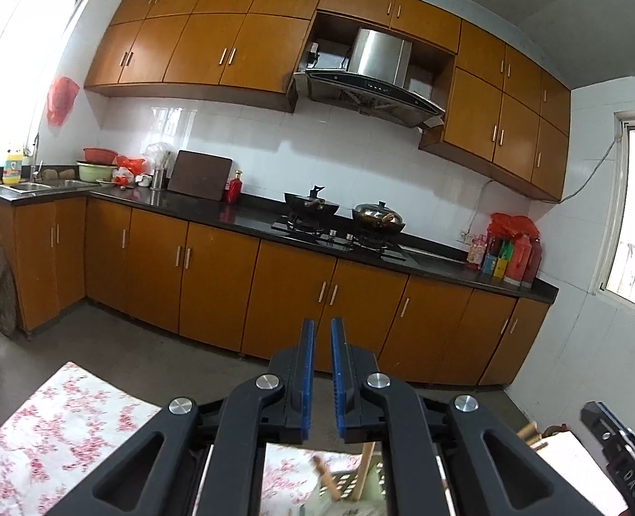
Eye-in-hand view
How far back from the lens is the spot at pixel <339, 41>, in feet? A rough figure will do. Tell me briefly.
Approximately 5 ft.
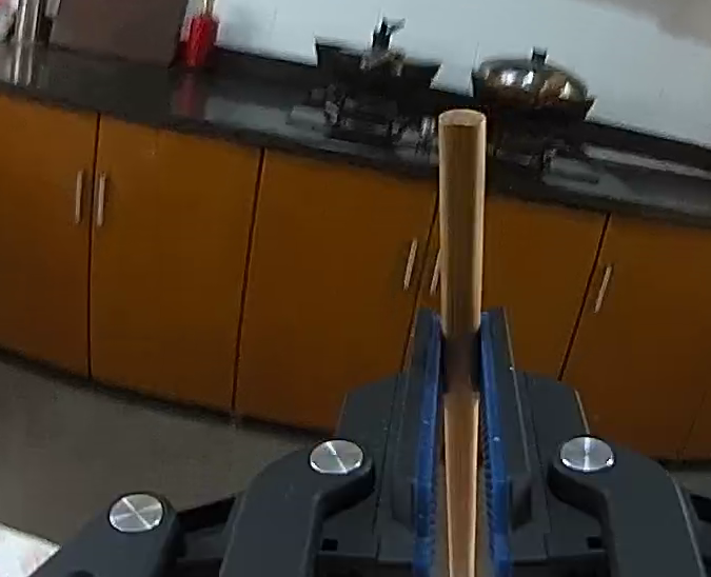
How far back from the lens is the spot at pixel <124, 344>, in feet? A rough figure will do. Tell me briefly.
Approximately 5 ft.
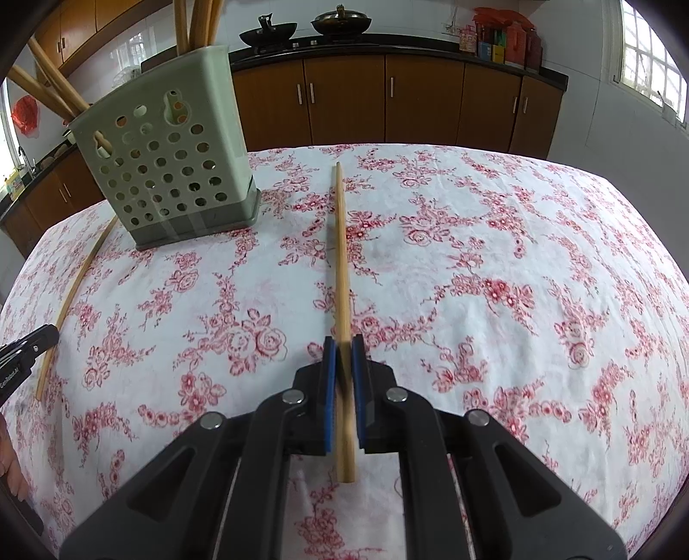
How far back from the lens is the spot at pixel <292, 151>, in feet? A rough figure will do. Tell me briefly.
Approximately 1 ft.
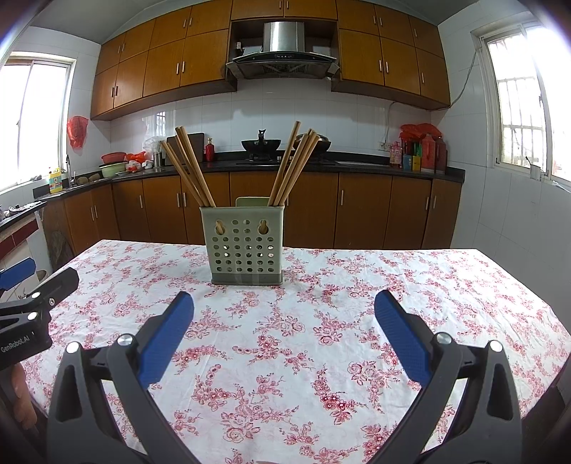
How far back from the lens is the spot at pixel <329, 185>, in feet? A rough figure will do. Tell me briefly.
Approximately 5 ft.
